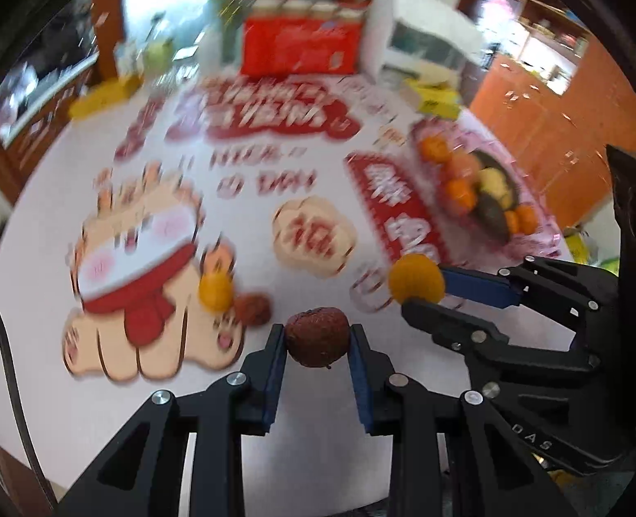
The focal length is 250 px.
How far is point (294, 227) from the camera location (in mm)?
255

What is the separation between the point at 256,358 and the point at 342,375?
4.79 inches

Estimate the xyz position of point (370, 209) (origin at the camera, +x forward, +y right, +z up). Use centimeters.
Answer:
(28.5, 6.1, 5.7)

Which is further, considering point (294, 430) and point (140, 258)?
point (140, 258)

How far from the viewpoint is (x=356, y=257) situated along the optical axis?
0.25 m

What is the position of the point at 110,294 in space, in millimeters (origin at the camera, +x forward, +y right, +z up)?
(184, -204, -33)

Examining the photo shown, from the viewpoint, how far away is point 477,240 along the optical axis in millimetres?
298

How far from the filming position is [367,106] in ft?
1.42

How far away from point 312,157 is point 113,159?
1.022 ft

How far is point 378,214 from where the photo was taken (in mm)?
284

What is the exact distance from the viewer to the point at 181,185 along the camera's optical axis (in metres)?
0.26

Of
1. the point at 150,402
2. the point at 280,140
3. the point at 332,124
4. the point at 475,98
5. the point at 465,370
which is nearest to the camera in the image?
the point at 150,402

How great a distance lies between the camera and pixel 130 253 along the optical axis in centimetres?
20.9

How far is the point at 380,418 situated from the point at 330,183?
0.27 metres

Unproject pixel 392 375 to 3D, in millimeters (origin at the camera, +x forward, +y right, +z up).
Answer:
(78, 26, -40)

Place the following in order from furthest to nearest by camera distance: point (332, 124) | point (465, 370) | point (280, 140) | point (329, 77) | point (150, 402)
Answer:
1. point (329, 77)
2. point (332, 124)
3. point (280, 140)
4. point (465, 370)
5. point (150, 402)

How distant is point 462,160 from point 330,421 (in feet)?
1.09

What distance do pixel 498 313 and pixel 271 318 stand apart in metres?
0.27

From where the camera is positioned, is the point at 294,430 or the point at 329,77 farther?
the point at 329,77

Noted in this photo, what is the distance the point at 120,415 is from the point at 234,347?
5.18 inches

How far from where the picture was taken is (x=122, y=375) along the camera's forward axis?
15.3cm

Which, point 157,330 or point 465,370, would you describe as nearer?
point 157,330

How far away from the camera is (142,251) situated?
0.698ft
